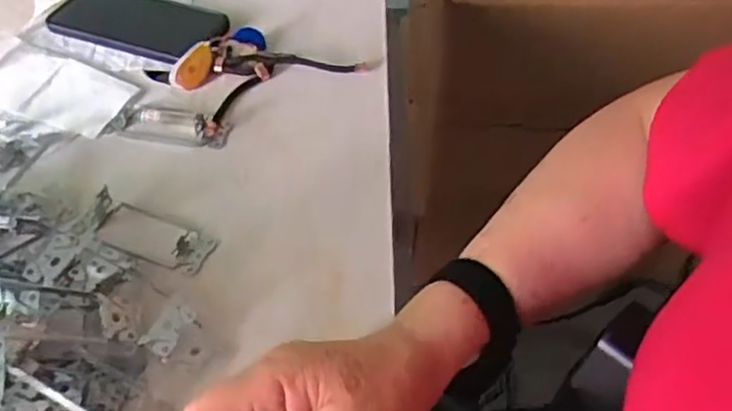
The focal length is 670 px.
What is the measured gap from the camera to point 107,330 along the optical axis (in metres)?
0.387

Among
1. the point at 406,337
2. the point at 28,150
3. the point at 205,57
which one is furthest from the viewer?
the point at 205,57

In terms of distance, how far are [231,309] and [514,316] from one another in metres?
0.181

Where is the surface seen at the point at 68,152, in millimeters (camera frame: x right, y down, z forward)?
(-235, -42, 530)

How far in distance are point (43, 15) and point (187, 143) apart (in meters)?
0.224

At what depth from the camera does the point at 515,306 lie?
386mm

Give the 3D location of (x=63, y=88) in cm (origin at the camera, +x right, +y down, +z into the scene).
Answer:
(-25.7, -9.9, 57.1)

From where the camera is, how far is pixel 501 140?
3.195 feet

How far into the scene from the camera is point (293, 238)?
477 millimetres

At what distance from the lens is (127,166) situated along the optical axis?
51.6 centimetres

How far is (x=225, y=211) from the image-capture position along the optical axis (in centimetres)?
48.9

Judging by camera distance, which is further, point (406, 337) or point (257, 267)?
point (257, 267)

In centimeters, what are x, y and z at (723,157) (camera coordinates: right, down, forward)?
(16.8, -2.3, 31.5)

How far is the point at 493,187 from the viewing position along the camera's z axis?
101.8cm

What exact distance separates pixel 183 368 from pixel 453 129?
0.641 meters

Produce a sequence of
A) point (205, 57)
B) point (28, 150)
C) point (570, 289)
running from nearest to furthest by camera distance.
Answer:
1. point (570, 289)
2. point (28, 150)
3. point (205, 57)

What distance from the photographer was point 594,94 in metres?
0.903

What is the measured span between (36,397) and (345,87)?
336 mm

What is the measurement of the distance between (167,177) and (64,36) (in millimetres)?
216

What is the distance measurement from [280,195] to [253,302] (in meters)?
0.092

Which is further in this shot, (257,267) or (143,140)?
(143,140)

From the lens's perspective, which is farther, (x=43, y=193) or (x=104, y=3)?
(x=104, y=3)

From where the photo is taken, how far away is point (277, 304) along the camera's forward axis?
0.447 m
